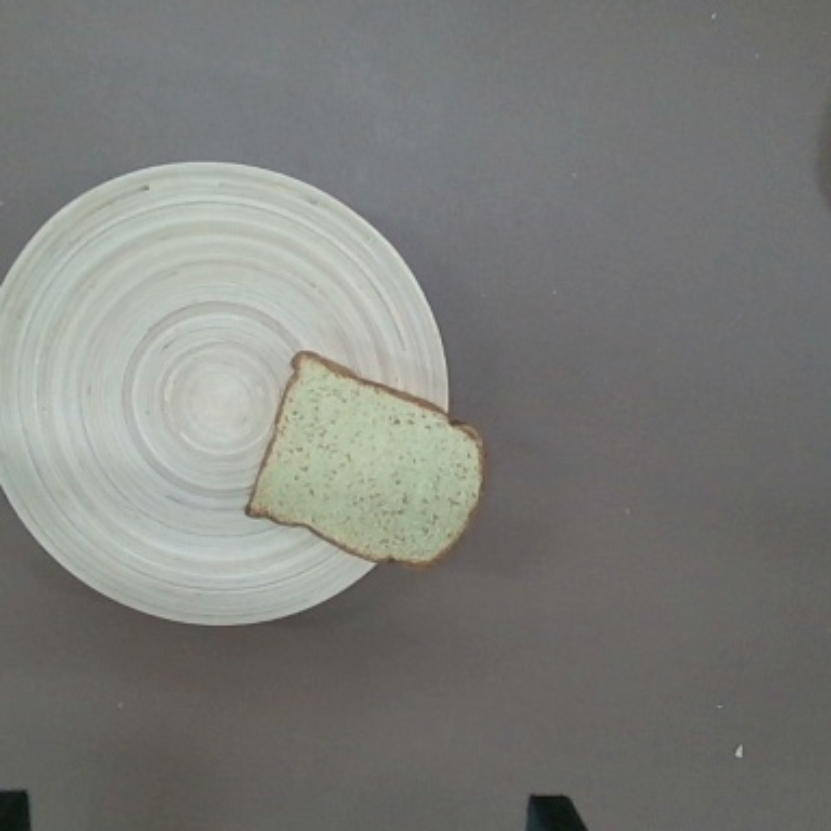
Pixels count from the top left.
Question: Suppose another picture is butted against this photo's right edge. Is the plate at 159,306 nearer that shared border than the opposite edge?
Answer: no

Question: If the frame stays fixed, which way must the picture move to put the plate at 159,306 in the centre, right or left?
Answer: right

